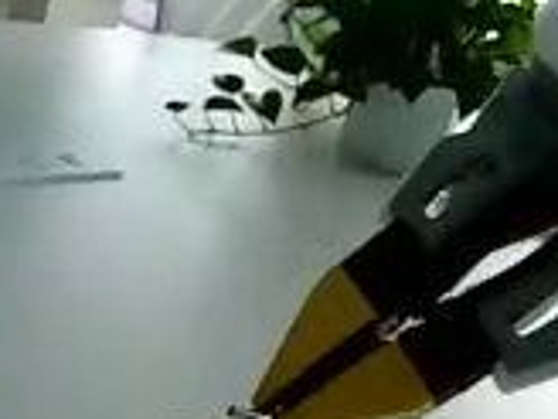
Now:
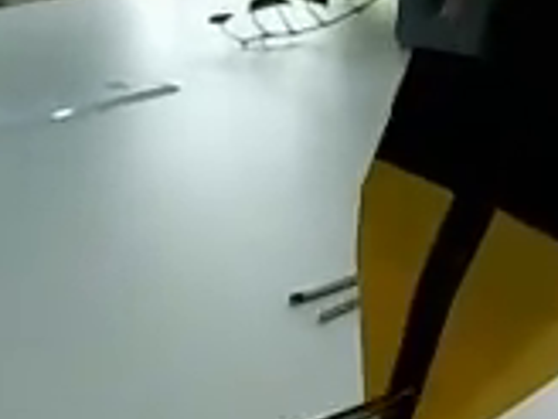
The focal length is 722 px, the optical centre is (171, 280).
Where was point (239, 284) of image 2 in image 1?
[134, 402]
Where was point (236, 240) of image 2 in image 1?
[139, 358]
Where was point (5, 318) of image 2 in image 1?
out of view
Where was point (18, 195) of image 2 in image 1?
out of view
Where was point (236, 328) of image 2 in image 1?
out of view
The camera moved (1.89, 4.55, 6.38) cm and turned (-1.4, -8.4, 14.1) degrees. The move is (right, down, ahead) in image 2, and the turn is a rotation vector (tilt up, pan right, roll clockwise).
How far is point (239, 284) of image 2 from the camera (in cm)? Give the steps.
Match in image 1: (134, 402)
Lens distortion: small
With the camera's turn undone = (134, 402) rotated by (1.4, 8.4, -14.1) degrees = (268, 377)
Shift in y = 377 - 284 = 93 px
Pixels from centre = 377 - 280 = 97 px
Depth = (focal length × move down - pixels from centre × move ahead) / shift = (722 × 4.55 - 97 × 6.38) / 93 = (3285.1 - 618.86) / 93 = 2666.24 / 93 = 28.7 cm
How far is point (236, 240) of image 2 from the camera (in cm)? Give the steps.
Match in image 1: (139, 358)
Lens distortion: small
With the camera's turn undone = (139, 358) rotated by (1.4, 8.4, -14.1) degrees = (262, 333)
Shift in y = 333 - 240 = 93 px
Pixels from centre = 333 - 280 = 53 px
Depth = (focal length × move down - pixels from centre × move ahead) / shift = (722 × 4.55 - 53 × 6.38) / 93 = (3285.1 - 338.14) / 93 = 2946.96 / 93 = 31.7 cm
